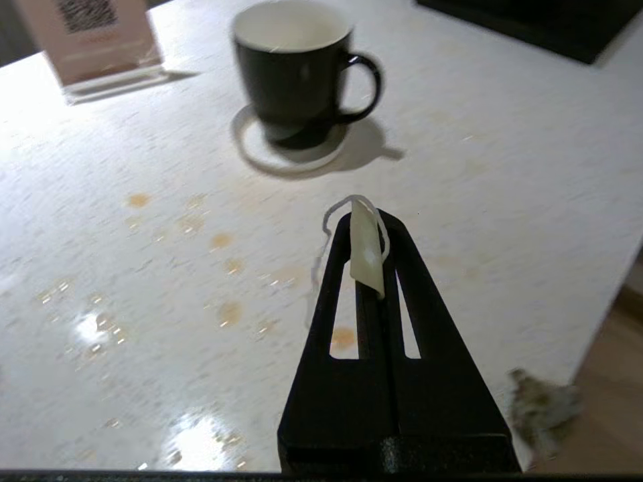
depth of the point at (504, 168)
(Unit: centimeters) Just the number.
35.8
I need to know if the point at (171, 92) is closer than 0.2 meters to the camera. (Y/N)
N
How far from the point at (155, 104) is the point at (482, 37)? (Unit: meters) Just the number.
0.364
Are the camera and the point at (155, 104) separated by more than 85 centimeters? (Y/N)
N
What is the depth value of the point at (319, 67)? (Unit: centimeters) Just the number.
31.0
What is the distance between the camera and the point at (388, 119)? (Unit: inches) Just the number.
15.7
